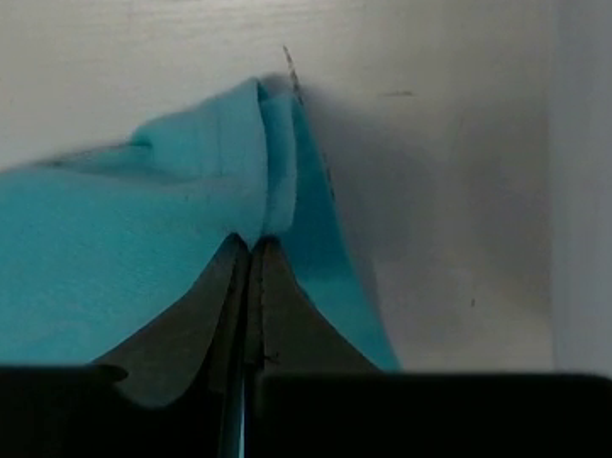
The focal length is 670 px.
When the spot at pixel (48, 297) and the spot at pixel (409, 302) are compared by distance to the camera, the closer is the spot at pixel (48, 297).
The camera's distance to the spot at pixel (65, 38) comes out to 22 cm.
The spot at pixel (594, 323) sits 12 cm from the camera.
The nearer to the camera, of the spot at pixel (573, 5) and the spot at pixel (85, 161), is the spot at pixel (573, 5).
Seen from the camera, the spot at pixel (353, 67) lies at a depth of 21 cm.
